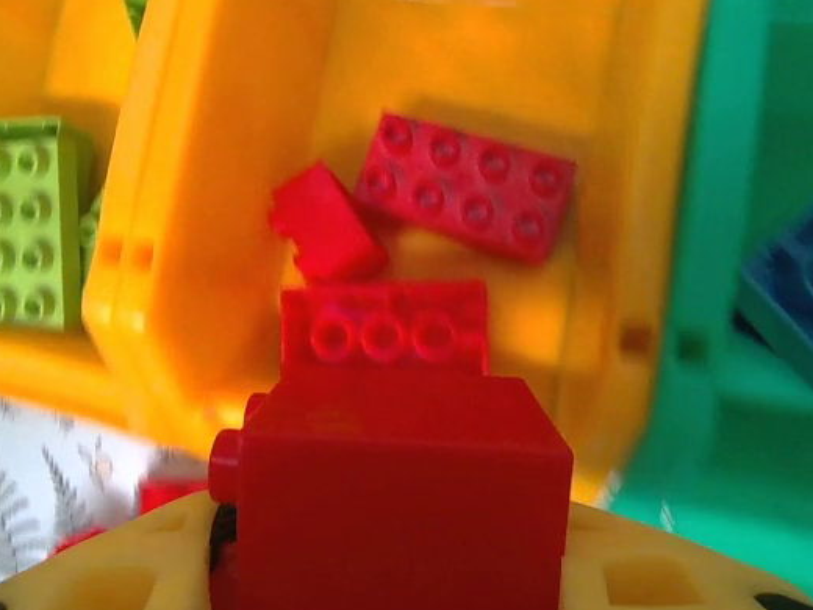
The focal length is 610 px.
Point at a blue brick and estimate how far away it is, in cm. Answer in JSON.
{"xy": [801, 294], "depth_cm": 14.1}
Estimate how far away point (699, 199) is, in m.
0.119
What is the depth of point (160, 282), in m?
0.147
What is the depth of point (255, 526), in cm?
6.4
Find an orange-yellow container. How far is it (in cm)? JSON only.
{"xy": [547, 36], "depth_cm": 20.7}
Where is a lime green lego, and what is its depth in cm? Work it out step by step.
Pixel: (33, 163)
Endpoints: (21, 324), (37, 118)
Apparent size = √((37 - 21)² + (324 - 118)²) = 207 px
Actual size ≈ 7.5 cm
Distance from the camera = focal length × actual size / apparent size = 610 × 7.5 / 207 = 22.1 cm
